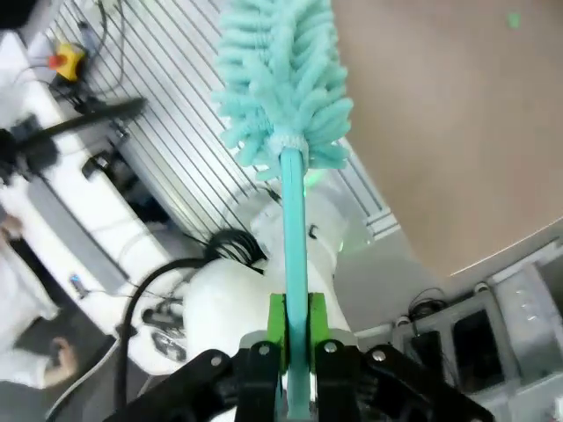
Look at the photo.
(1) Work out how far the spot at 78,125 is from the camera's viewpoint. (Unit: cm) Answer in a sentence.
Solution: It's about 39.9cm away.
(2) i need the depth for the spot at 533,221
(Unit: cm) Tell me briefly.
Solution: Approximately 43.0cm.
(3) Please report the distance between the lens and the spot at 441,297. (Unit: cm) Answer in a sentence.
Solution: It's 152.9cm away.
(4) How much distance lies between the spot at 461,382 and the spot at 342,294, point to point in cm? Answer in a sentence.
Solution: I'd say 79.3cm.
